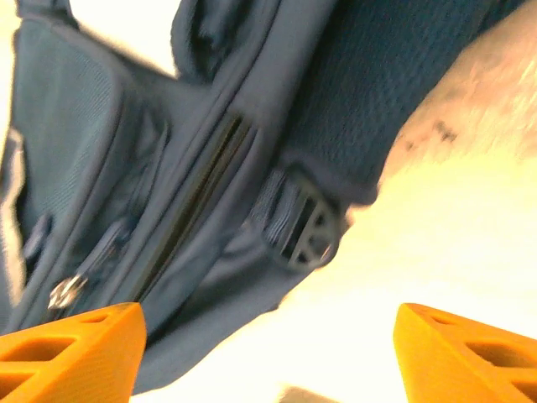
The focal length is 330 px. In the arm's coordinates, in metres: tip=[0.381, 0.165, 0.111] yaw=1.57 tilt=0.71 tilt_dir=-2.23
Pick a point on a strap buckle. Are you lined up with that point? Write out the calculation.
Strap buckle: pixel (304, 232)
Spot straight below the gripper: (375, 255)
Gap right in the picture ≈ -0.003 m
Gap up in the picture ≈ 0.021 m
Picture right, in the arm's axes = (cos(yaw), sin(yaw)) = (cos(1.57), sin(1.57)) = (0.001, 1.000)
Picture up, in the arm's axes = (-sin(yaw), cos(yaw)) = (-1.000, 0.001)
Move = gap right × picture right + gap up × picture up = -0.003 × (0.001, 1.000) + 0.021 × (-1.000, 0.001) = (-0.021, -0.003) m
Target = tip + move = (0.381, 0.165) + (-0.021, -0.003) = (0.360, 0.162) m
Distance to move = √((-0.021)² + (-0.003)²) = 0.021 m
Lined up (within 0.02 m)? 0.021 ≥ 0.02, so no
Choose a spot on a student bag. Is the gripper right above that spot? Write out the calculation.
Student bag: pixel (210, 126)
Spot straight below the gripper: (375, 255)
Gap right in the picture ≈ -0.034 m
Gap up in the picture ≈ 0.059 m
Picture right, in the arm's axes = (cos(yaw), sin(yaw)) = (cos(1.57), sin(1.57)) = (0.001, 1.000)
Picture up, in the arm's axes = (-sin(yaw), cos(yaw)) = (-1.000, 0.001)
Move = gap right × picture right + gap up × picture up = -0.034 × (0.001, 1.000) + 0.059 × (-1.000, 0.001) = (-0.059, -0.034) m
Target = tip + move = (0.381, 0.165) + (-0.059, -0.034) = (0.322, 0.131) m
Distance to move = √((-0.059)² + (-0.034)²) = 0.068 m
Lined up (within 0.02 m)? 0.068 ≥ 0.02, so no
